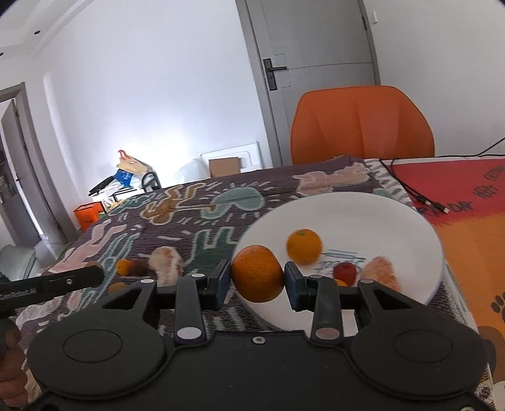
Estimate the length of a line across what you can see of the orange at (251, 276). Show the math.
Physical size ≈ 2.6 cm
Edges: (235, 286), (278, 262)
Size in pixels = sqrt((278 - 235)^2 + (286 - 262)^2) = 49 px
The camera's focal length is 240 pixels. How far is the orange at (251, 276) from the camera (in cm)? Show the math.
Depth = focal length * physical size / size in pixels = 240 * 2.6 / 49 = 12.7 cm
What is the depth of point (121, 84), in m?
1.537
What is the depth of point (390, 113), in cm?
63.3
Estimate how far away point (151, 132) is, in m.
1.742
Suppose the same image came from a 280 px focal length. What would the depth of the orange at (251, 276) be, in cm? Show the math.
Depth = focal length * physical size / size in pixels = 280 * 2.6 / 49 = 14.9 cm
